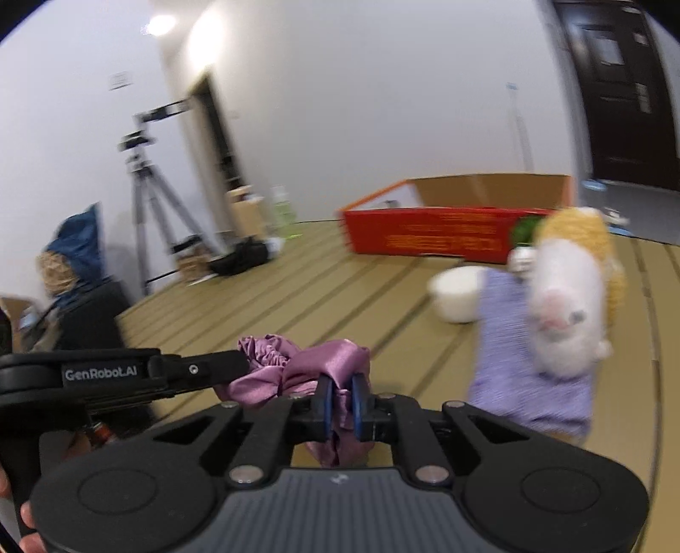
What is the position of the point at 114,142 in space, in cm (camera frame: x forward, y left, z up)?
(98.3, 100.2, 73.3)

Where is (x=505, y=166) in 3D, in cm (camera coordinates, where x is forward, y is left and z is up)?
(129.2, -81.3, 69.7)

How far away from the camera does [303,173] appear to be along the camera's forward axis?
2.373 m

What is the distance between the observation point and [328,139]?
1994 millimetres

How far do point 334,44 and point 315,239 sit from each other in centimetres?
175.9

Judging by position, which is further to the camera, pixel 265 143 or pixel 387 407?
pixel 265 143

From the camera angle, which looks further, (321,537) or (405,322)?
(405,322)

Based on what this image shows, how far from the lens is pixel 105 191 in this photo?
101.7 cm

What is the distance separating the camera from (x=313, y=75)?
68.90 inches

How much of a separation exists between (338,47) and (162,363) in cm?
215.8

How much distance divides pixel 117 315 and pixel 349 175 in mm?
1717

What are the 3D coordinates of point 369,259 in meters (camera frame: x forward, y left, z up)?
(0.455, -0.041, 0.070)

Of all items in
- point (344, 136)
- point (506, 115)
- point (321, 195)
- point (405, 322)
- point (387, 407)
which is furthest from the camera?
point (321, 195)

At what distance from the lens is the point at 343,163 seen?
2.026m

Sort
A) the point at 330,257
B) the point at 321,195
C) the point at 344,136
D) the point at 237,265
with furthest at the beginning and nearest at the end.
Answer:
the point at 321,195
the point at 344,136
the point at 237,265
the point at 330,257

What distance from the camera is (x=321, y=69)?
1671 mm

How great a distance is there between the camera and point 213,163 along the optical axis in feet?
11.385

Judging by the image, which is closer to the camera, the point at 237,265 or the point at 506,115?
the point at 237,265

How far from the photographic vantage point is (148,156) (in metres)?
1.112

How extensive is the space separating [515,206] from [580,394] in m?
0.432

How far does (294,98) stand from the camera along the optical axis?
198.1cm

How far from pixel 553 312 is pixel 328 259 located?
0.404 meters

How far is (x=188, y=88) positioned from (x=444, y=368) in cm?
437.4
